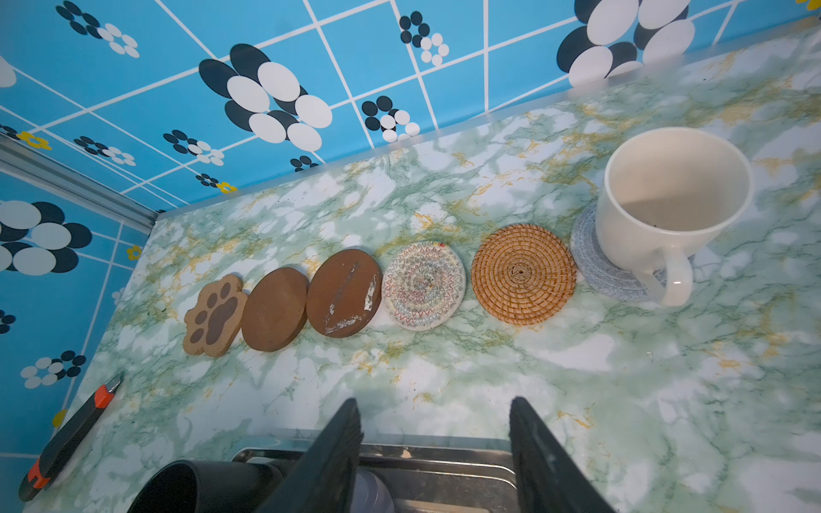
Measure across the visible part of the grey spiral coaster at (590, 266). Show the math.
Actual size: about 9.0 cm
Edges: (576, 219), (624, 300)
Size in pixels = sqrt((624 - 576)^2 + (300 - 219)^2) = 94 px
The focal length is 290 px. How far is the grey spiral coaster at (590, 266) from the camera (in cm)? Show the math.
Depth = focal length * actual size / size in pixels = 290 * 9.0 / 94 = 27.8 cm
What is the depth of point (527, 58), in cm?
38.9
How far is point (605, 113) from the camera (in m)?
0.359
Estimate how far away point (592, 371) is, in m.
0.256
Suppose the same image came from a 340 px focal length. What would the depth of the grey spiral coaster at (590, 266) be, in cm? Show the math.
Depth = focal length * actual size / size in pixels = 340 * 9.0 / 94 = 32.6 cm
